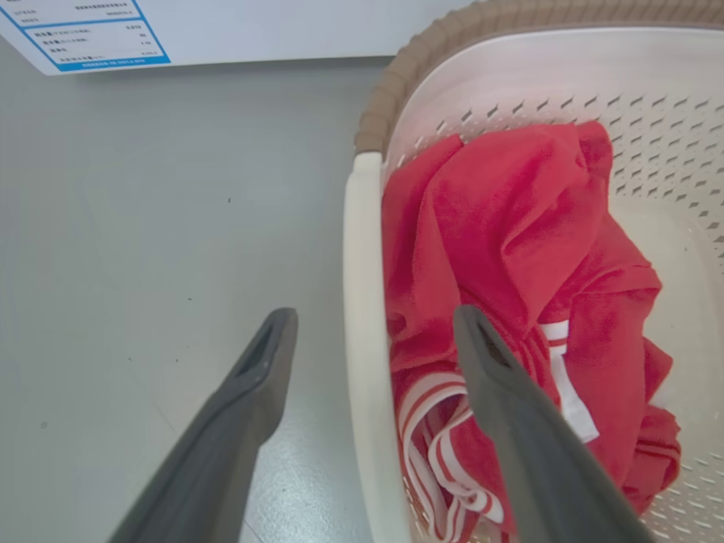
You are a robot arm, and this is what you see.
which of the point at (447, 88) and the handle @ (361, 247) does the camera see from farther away The point at (447, 88) is further.
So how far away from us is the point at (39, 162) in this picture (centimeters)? 26.0 cm.
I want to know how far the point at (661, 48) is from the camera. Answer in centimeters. Depth: 15.1 cm.
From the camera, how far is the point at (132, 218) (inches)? It's roughly 10.2 in from the lens.
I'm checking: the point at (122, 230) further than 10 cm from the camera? Yes
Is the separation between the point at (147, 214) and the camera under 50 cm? Yes
